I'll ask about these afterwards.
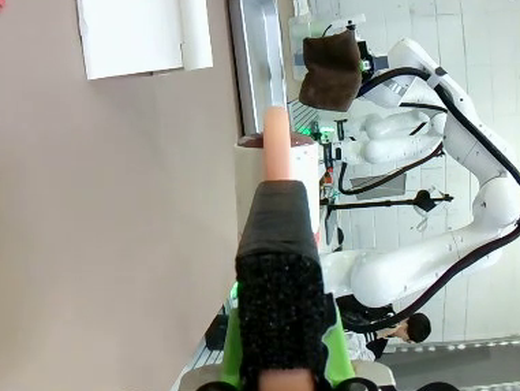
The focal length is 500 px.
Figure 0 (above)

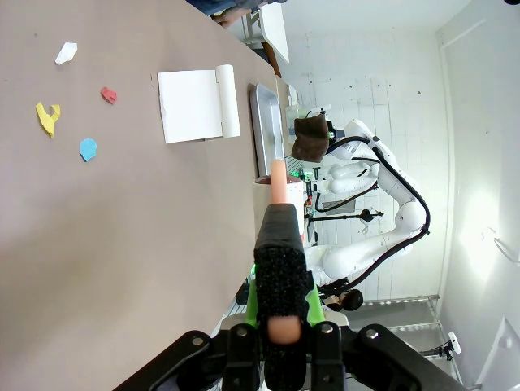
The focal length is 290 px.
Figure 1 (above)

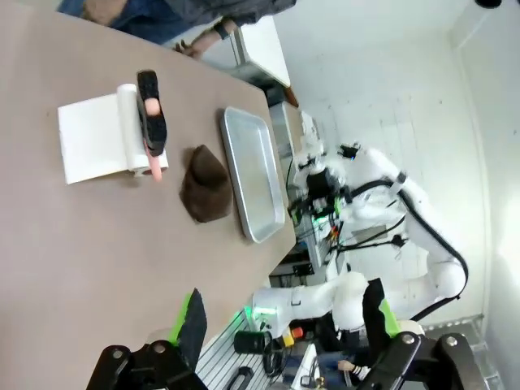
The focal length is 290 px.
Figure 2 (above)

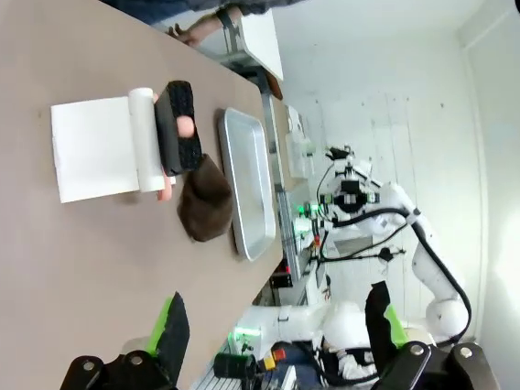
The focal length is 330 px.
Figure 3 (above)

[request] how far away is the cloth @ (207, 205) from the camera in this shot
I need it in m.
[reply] 0.554
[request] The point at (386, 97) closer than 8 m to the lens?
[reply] Yes
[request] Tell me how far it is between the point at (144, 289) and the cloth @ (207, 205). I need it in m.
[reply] 0.191
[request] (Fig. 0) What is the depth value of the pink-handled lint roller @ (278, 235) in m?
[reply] 0.115
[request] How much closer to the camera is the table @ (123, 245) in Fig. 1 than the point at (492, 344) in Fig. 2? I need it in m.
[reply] 2.318
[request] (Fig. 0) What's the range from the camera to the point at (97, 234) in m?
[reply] 0.398
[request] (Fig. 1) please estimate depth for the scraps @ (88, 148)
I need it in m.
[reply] 0.255
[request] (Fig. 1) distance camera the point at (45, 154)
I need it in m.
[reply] 0.205
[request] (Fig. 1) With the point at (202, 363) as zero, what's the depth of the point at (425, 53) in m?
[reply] 2.882
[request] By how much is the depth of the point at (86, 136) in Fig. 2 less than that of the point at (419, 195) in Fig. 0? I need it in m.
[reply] 2.430
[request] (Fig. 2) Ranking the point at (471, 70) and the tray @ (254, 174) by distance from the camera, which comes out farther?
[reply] point at (471, 70)
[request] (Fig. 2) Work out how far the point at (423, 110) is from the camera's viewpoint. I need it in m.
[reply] 2.994
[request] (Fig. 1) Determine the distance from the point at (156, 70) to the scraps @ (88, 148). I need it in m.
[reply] 0.174
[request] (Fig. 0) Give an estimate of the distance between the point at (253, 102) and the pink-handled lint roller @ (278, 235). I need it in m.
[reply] 0.712
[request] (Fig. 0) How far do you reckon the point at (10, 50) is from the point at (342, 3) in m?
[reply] 3.433
